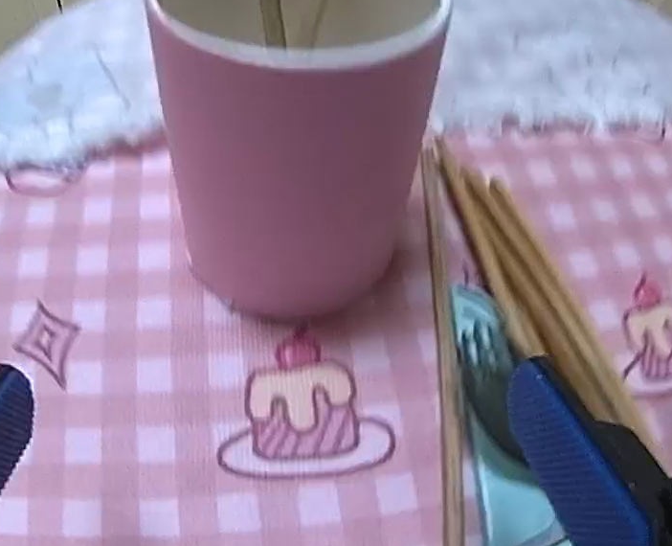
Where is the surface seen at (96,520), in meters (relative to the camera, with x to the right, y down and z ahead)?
(-0.071, 0.078, 0.160)

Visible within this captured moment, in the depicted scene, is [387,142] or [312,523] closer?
[387,142]

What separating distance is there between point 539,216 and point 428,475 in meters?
0.122

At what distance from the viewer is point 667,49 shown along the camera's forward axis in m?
0.327

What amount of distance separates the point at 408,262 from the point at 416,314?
0.022 meters

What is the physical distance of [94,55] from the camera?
27.5 cm

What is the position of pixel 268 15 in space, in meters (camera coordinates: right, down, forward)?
(-0.019, -0.077, 0.164)

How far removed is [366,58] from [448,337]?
0.379 ft

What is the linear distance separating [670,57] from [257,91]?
1.061 ft

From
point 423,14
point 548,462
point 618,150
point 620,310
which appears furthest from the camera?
point 618,150

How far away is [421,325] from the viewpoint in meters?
0.210

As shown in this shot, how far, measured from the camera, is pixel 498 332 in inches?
8.02

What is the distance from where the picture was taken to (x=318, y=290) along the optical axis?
0.192 m

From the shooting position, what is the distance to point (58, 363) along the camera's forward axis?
0.611ft

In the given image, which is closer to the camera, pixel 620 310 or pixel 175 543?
pixel 175 543

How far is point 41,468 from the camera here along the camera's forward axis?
16.6 centimetres

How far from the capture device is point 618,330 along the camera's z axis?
215mm

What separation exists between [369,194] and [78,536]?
0.135 m

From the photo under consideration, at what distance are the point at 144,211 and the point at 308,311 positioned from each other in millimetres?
80

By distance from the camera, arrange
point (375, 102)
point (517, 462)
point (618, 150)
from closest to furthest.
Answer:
1. point (375, 102)
2. point (517, 462)
3. point (618, 150)

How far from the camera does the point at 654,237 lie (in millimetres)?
242

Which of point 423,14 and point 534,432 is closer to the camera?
point 534,432

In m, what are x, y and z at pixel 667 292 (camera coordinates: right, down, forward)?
(0.144, 0.012, 0.226)
